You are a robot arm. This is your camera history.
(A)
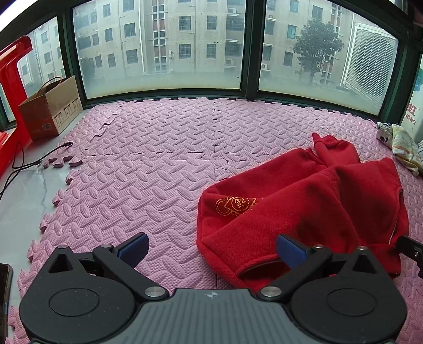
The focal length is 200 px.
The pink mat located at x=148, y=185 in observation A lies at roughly 29.6 cm from the camera.
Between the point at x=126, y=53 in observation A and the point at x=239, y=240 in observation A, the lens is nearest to the point at x=239, y=240 in observation A.
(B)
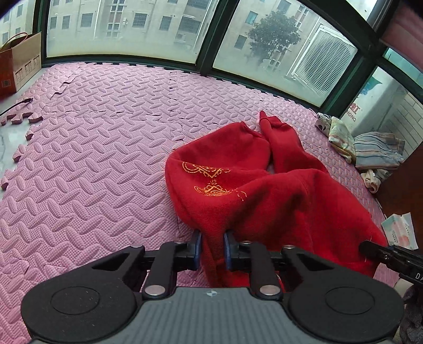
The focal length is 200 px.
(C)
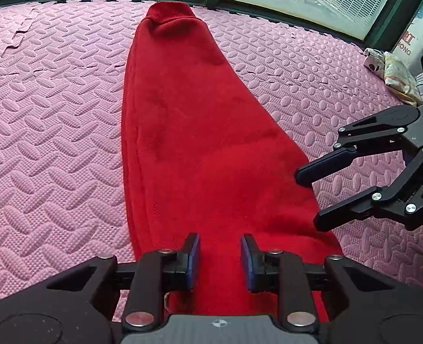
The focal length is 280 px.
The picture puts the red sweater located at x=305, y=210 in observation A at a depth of 17.0 cm.
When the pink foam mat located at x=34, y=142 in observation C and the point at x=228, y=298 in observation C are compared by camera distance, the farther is the pink foam mat located at x=34, y=142 in observation C.
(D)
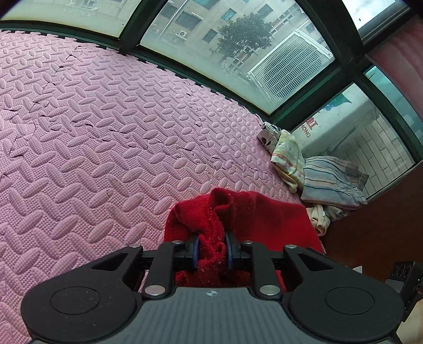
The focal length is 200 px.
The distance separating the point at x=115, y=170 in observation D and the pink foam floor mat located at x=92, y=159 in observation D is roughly 3.2 cm.
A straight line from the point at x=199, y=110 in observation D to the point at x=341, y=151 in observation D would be 93.1 cm long.
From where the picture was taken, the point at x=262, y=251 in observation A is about 15.2 cm away.
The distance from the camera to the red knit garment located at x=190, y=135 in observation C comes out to 24.5 cm.
